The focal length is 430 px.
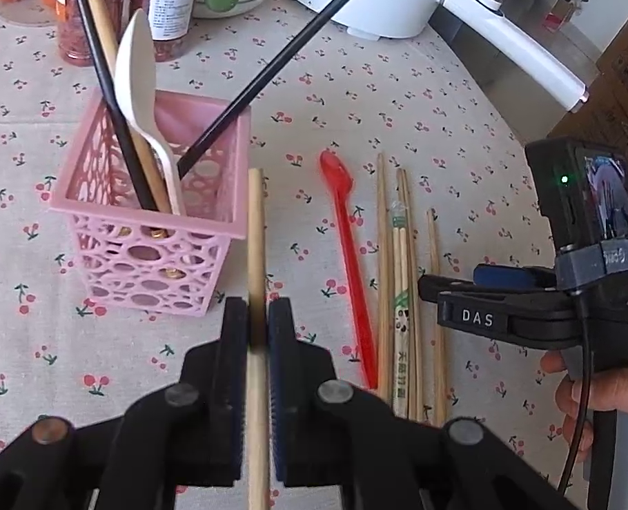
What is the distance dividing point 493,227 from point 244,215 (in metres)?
0.282

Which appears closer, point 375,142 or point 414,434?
point 414,434

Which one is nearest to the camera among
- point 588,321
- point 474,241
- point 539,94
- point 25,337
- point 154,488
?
point 154,488

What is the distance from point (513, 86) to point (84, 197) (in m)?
1.431

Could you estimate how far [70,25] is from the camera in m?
0.254

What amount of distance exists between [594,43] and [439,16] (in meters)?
2.427

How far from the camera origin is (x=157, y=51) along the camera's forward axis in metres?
0.315

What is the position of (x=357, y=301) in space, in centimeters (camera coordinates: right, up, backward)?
(2.9, -3.0, -27.4)

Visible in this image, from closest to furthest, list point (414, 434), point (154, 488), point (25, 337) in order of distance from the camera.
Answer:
point (154, 488) → point (414, 434) → point (25, 337)

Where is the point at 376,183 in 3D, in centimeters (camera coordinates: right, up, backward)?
(5.1, 5.7, -34.0)

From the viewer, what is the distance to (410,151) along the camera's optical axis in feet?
1.238

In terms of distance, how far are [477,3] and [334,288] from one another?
0.363 metres

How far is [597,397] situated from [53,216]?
1.061 feet

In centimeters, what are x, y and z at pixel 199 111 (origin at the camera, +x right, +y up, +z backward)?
(-5.4, 6.8, -18.8)

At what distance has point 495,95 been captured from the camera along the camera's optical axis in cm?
114.3

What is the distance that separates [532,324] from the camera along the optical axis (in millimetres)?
182

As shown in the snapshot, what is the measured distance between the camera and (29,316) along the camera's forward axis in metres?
0.197

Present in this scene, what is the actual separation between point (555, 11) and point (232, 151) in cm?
262.4

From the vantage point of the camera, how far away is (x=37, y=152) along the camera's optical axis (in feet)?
0.789

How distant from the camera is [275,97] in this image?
34.9 cm

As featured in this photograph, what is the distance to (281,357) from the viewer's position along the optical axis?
0.095 metres

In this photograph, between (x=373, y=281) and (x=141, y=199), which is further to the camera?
(x=373, y=281)

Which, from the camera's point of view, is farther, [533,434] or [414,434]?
[533,434]
